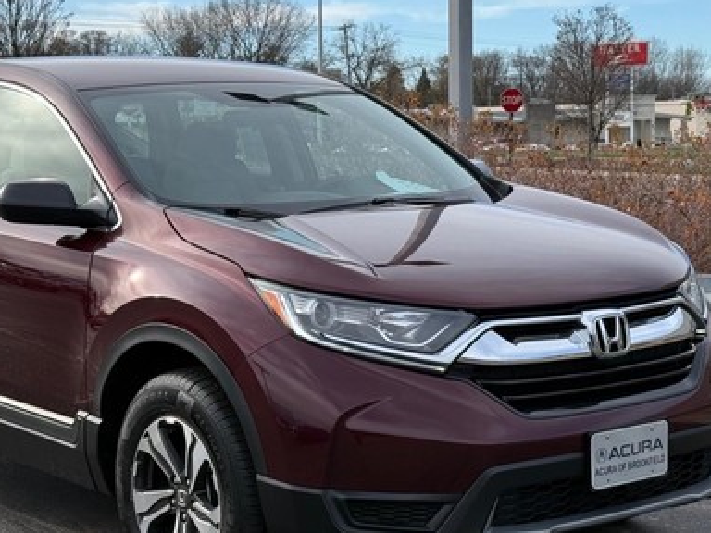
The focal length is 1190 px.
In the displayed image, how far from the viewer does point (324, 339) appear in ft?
10.8

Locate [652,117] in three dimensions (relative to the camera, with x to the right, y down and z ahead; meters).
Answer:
(18.16, -9.11, 73.24)

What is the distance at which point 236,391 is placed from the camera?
11.2ft

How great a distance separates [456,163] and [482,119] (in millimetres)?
7321

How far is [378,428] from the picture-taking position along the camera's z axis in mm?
3207

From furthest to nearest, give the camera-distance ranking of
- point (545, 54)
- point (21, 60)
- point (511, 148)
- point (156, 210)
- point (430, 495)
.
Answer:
point (545, 54) → point (511, 148) → point (21, 60) → point (156, 210) → point (430, 495)

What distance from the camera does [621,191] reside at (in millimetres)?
9203

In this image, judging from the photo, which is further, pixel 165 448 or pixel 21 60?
pixel 21 60

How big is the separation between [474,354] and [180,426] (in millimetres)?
987

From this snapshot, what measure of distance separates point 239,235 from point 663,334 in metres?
1.31

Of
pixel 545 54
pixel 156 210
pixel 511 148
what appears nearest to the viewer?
pixel 156 210

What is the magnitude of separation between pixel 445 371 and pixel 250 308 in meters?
0.59

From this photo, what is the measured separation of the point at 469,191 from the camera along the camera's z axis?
461cm

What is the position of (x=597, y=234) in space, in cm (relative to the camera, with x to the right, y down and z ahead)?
(80, -11, 398)

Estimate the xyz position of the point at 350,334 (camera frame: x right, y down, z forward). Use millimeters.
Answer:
(-13, 186, 3295)

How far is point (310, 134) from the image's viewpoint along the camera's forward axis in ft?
15.5

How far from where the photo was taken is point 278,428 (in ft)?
10.8

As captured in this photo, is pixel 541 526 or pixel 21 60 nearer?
pixel 541 526

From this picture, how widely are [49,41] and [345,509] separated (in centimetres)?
4129

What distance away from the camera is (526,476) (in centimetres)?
322

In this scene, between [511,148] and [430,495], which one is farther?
[511,148]

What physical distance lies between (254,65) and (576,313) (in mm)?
2380

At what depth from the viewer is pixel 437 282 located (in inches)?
132
